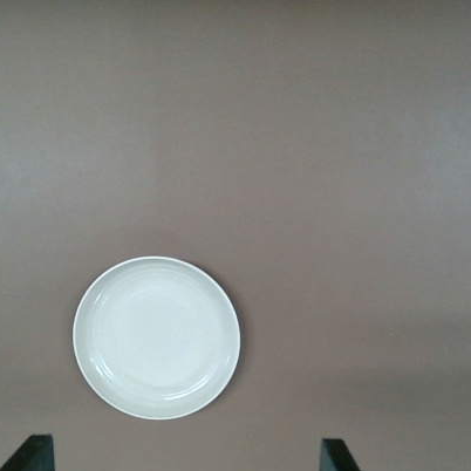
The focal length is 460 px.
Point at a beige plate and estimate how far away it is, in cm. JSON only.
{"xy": [156, 338], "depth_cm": 55.3}
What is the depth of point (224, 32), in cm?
51.0
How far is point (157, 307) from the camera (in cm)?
54.7
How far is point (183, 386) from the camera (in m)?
0.56
